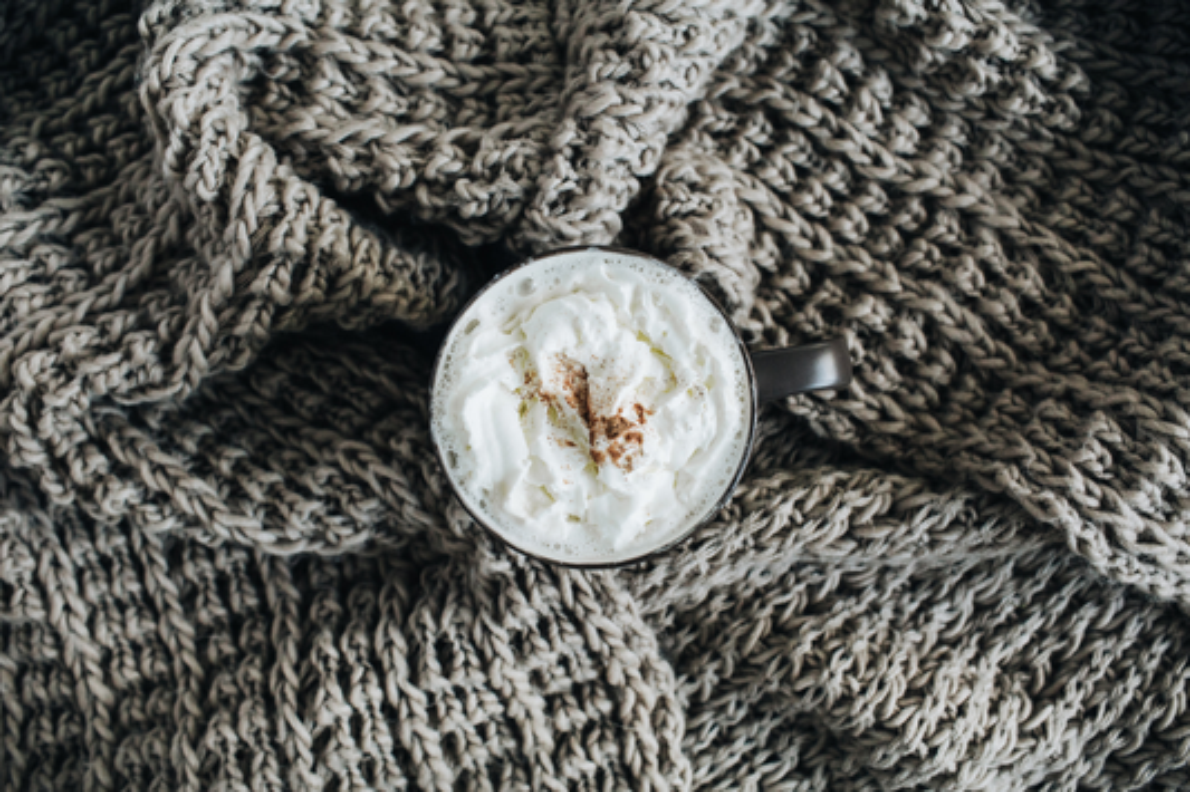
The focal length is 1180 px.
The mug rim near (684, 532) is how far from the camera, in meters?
About 0.326 m
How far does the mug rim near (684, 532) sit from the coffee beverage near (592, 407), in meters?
About 0.045 m
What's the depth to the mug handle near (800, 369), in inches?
About 13.3 in
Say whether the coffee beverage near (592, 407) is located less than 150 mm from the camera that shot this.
No
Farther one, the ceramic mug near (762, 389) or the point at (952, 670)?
The point at (952, 670)
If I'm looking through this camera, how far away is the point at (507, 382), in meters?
About 0.318 m
